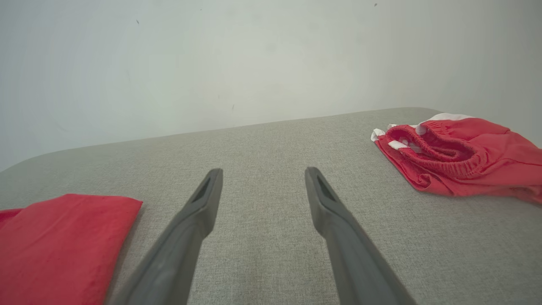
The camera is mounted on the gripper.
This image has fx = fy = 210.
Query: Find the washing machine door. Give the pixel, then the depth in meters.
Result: no washing machine door in this image
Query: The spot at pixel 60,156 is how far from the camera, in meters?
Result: 0.419
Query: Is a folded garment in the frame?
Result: yes
